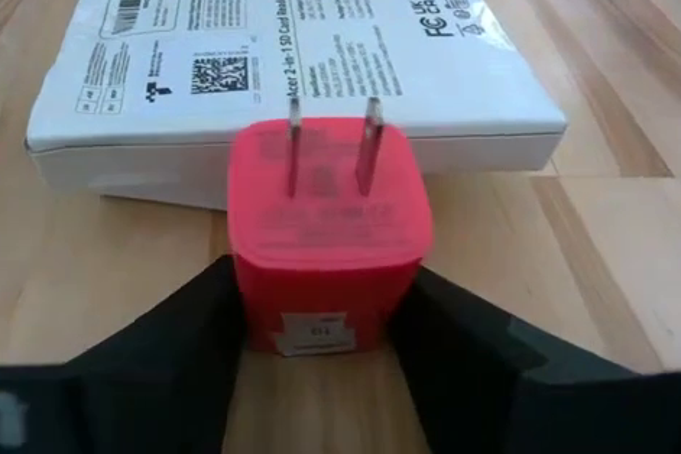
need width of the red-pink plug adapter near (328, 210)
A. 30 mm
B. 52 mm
A
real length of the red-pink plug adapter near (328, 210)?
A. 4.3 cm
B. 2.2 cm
A
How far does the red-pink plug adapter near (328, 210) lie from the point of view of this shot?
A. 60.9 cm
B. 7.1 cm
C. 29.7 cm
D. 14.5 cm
B
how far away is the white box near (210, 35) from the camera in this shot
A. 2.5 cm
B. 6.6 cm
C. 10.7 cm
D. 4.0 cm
C
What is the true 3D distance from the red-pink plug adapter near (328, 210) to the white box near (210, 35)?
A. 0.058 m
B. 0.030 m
A
